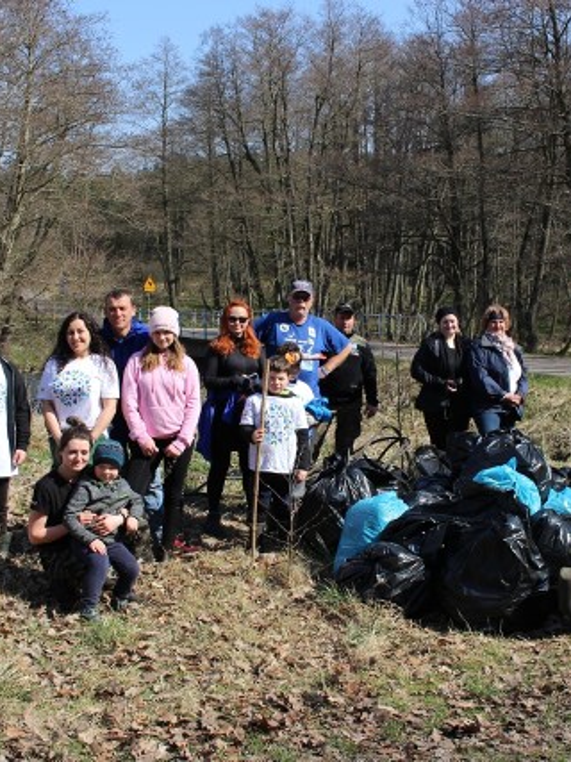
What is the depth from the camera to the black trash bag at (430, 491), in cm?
653.1
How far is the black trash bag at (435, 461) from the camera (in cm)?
716.8
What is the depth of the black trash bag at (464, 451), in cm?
686.7
